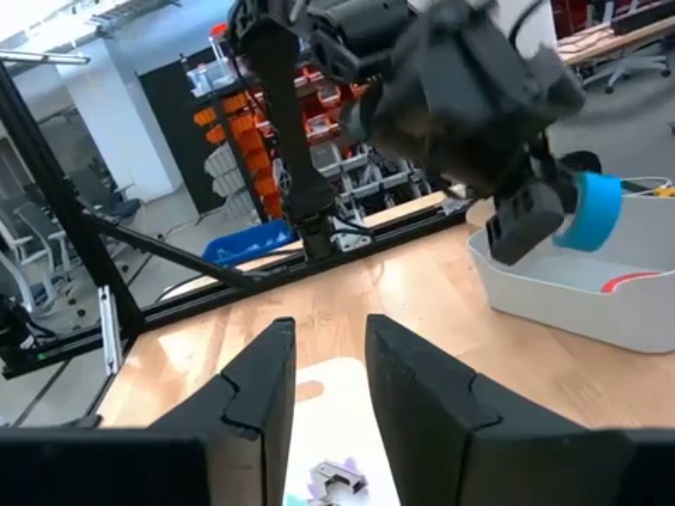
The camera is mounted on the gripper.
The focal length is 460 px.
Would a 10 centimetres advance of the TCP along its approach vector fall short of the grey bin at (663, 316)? yes
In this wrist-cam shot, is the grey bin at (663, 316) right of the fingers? yes
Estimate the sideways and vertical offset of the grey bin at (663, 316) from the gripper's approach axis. right by 29.1 centimetres, down by 11.5 centimetres
